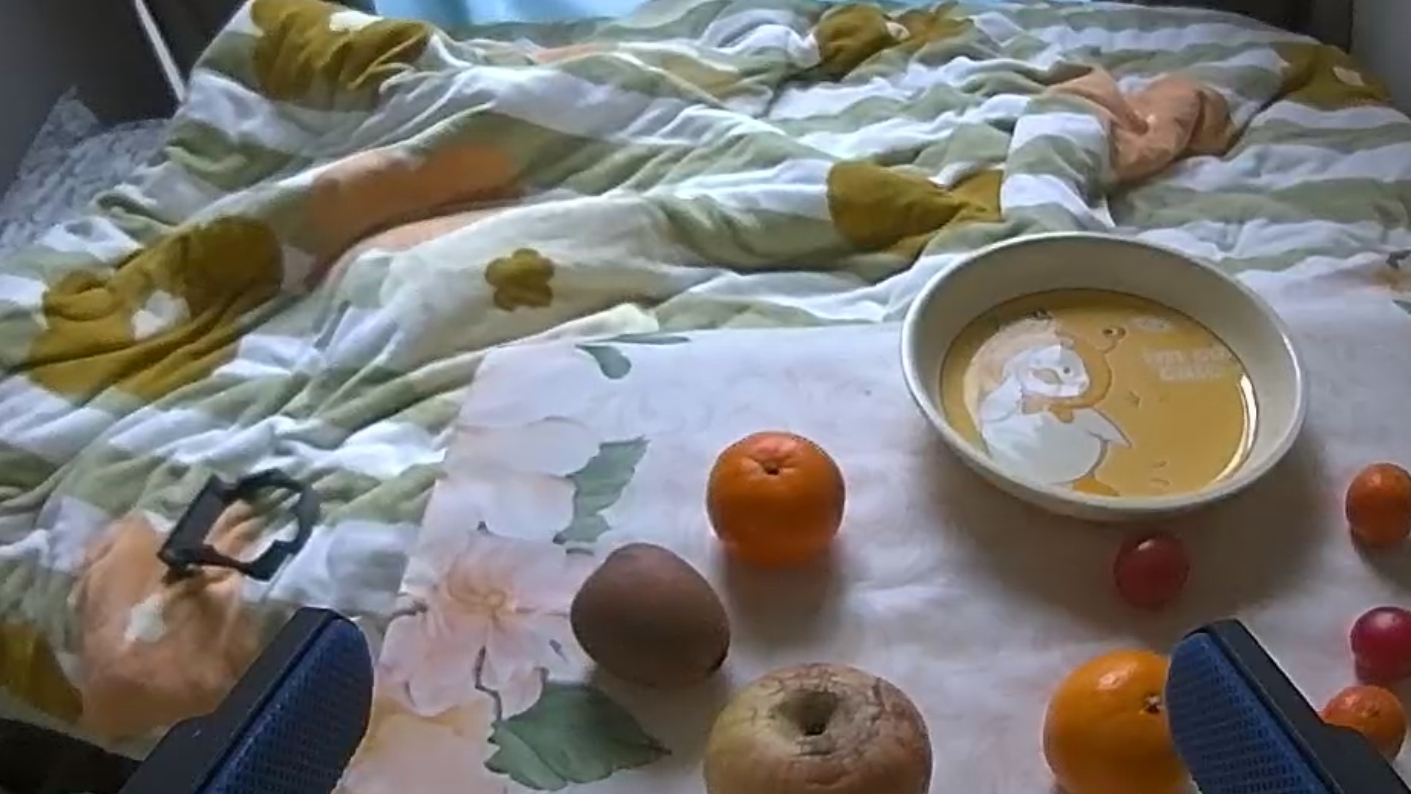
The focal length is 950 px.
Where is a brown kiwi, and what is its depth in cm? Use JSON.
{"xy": [647, 618], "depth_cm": 33.6}
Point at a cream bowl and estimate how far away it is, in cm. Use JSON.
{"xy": [1030, 265], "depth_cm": 50.4}
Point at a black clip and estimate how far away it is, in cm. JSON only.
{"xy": [187, 549], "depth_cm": 65.4}
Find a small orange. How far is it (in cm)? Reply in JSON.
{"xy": [1106, 736], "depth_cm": 27.3}
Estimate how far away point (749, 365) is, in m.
0.497
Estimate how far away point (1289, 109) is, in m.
1.035
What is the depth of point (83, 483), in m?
0.703
